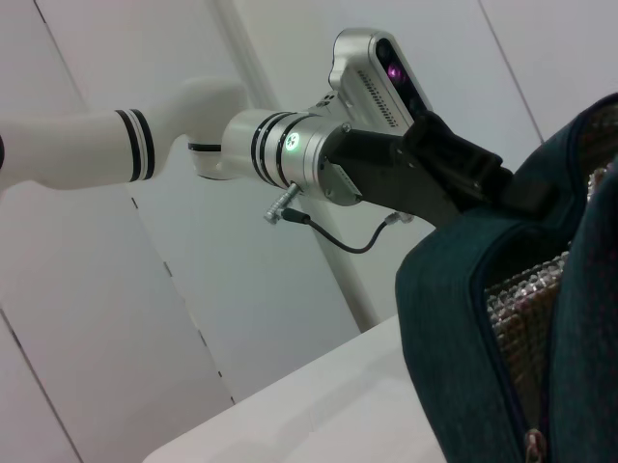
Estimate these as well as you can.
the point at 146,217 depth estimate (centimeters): 118
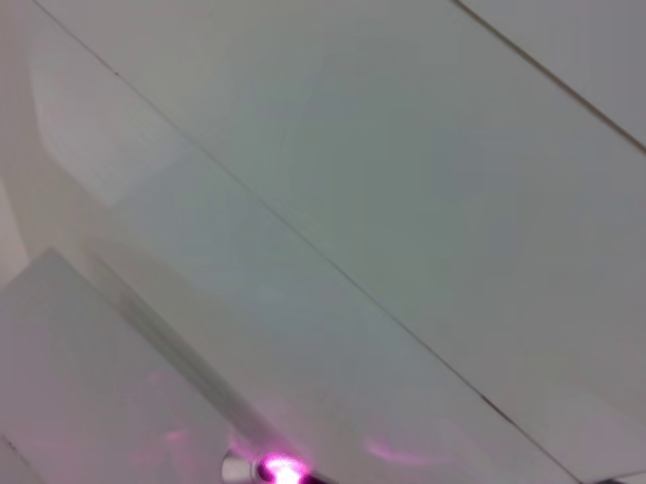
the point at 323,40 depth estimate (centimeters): 49
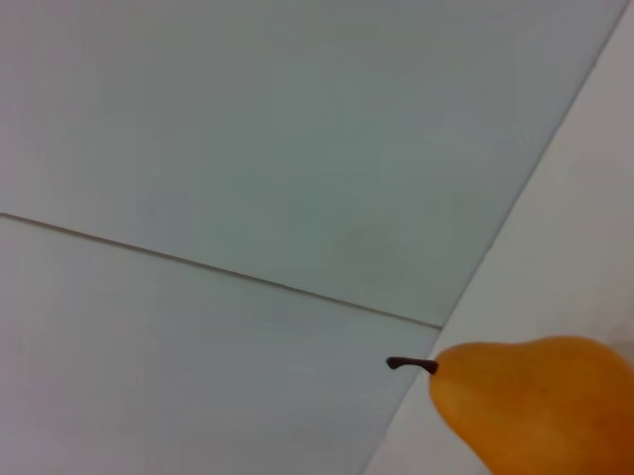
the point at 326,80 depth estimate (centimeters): 34
